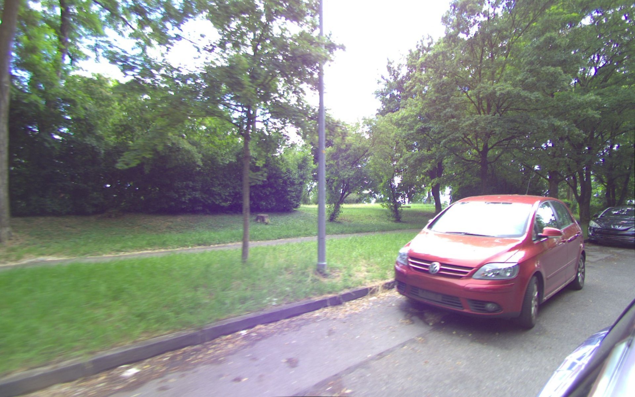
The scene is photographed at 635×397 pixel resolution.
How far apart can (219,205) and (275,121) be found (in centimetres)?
915

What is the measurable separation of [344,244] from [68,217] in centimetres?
998

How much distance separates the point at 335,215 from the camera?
1777 cm

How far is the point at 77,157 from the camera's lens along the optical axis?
11950 millimetres

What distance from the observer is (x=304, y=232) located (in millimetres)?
13270

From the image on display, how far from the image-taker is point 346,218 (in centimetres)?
1865

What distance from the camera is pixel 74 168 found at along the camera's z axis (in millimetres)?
11930

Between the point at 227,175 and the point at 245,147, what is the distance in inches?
369

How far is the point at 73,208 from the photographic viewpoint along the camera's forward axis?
476 inches

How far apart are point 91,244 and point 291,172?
34.2 feet

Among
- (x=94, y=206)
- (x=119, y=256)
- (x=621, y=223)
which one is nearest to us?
(x=119, y=256)

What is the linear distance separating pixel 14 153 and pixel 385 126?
14.4 m

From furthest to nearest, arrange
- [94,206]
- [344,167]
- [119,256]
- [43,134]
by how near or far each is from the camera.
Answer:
[344,167] → [94,206] → [43,134] → [119,256]

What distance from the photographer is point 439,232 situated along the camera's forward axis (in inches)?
187

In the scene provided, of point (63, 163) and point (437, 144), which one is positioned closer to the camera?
point (63, 163)

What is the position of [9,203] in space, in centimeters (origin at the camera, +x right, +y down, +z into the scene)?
(-985, 28, 1066)

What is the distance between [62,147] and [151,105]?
26.0ft

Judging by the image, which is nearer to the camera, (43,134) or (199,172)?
(43,134)

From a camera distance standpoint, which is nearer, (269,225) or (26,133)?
(26,133)

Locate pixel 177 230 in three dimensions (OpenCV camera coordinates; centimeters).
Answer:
(-511, 129, 1238)

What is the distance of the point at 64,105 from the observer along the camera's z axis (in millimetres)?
10214

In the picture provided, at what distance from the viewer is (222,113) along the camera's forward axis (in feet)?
20.5

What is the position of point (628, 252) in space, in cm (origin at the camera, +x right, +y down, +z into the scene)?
(901, 159, 937)
